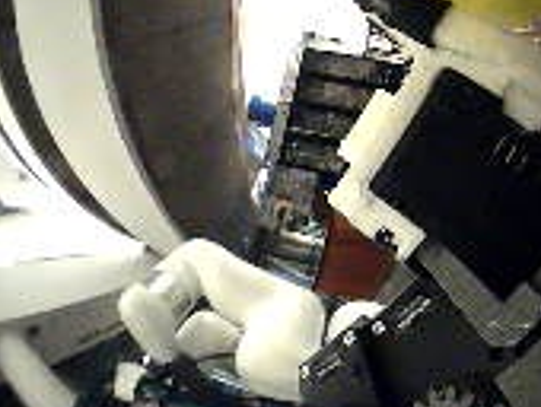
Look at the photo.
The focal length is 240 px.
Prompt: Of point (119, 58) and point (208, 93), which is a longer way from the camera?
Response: Point (208, 93)

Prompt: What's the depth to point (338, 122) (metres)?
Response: 3.45 m

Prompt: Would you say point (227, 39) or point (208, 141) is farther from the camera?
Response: Point (208, 141)

